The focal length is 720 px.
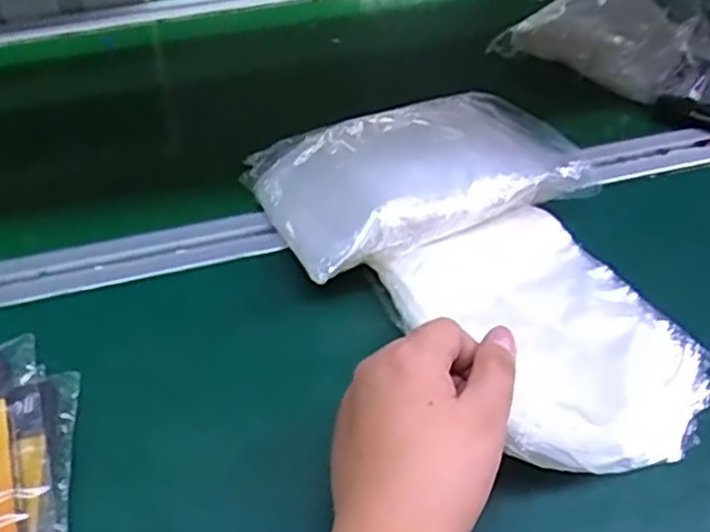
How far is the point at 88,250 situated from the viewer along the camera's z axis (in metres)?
0.48

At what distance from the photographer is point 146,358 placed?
40.9 centimetres

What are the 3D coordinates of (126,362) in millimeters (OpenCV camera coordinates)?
(-128, 54, 404)

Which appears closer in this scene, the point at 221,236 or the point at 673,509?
the point at 673,509

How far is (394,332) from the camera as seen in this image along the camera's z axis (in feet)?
1.37

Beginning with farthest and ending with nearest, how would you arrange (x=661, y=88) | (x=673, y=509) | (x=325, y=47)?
(x=325, y=47) → (x=661, y=88) → (x=673, y=509)

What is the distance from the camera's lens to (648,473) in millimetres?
340

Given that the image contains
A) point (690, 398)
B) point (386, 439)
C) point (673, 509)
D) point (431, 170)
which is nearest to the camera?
point (386, 439)

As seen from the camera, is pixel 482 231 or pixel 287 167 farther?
pixel 287 167

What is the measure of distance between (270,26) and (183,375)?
1.385ft

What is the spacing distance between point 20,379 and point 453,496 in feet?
0.74

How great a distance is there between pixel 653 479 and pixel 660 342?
0.268 feet

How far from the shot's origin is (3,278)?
45.8cm

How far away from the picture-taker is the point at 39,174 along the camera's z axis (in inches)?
30.17

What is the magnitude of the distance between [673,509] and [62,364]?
32.2 centimetres

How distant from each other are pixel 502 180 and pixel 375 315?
0.11 m

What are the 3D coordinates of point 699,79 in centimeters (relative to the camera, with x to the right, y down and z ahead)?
(25.9, -14.0, 54.1)

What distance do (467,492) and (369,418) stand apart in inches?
1.89

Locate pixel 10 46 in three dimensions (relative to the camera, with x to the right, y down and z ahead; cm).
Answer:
(-31.6, -20.2, 66.1)

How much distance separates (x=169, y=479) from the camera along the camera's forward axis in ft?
1.17

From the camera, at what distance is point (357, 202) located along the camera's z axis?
43.4cm

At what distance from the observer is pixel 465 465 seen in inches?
11.22

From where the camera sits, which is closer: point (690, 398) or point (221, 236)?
point (690, 398)
